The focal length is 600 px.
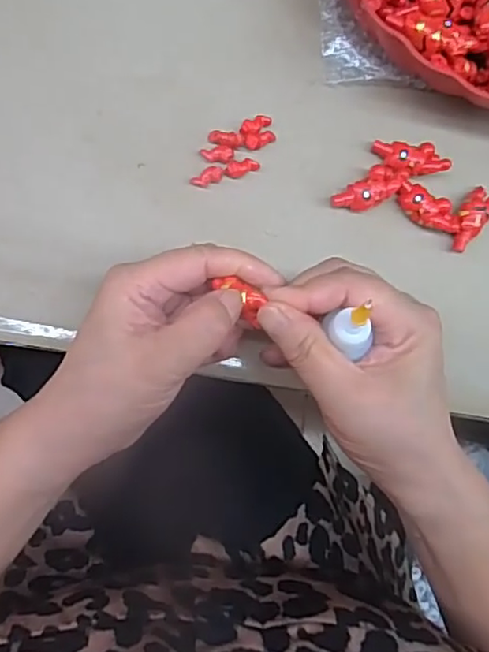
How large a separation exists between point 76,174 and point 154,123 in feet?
0.169

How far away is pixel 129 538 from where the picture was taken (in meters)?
0.420

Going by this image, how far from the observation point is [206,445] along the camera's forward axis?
42.5 centimetres

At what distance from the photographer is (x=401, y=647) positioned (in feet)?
0.843

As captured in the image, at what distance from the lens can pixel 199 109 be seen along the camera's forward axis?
1.058 ft

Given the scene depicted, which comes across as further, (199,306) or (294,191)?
(294,191)

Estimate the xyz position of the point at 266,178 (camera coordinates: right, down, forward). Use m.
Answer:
(0.012, -0.083, 0.327)

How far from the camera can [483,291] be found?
1.145 ft

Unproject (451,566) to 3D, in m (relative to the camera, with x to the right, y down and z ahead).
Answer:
(0.099, 0.113, 0.309)

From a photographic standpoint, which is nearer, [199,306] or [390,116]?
[199,306]

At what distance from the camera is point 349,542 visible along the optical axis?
0.426m

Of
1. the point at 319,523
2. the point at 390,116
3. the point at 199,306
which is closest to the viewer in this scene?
the point at 199,306

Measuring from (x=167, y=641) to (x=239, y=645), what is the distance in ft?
0.094

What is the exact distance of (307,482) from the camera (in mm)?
407

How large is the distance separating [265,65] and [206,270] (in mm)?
143

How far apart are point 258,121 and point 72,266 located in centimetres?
12.8

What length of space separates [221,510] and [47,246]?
0.702 ft

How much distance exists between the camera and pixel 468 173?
0.350 m

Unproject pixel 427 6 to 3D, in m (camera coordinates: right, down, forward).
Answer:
(0.097, -0.170, 0.304)

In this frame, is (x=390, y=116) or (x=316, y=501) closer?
(x=390, y=116)

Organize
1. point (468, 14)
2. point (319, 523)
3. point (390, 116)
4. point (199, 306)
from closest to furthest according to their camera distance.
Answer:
point (199, 306), point (468, 14), point (390, 116), point (319, 523)

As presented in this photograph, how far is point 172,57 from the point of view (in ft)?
1.051

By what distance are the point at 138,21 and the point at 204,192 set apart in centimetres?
10.6
